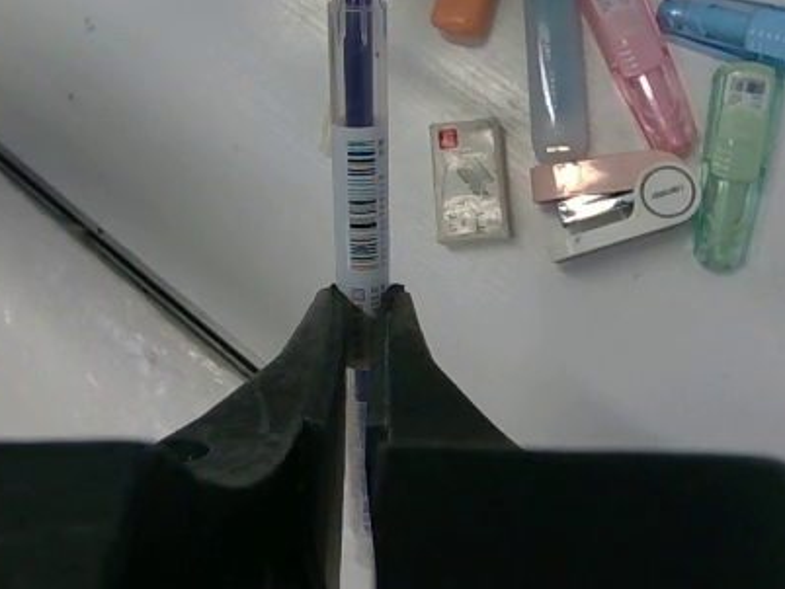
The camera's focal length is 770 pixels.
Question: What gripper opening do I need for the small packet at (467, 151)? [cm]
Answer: 3.2

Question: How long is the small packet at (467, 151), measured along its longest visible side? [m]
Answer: 0.052

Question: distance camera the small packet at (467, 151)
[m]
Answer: 0.338

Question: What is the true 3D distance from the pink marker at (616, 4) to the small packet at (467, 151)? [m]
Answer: 0.089

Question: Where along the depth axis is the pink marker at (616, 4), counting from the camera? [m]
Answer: 0.326

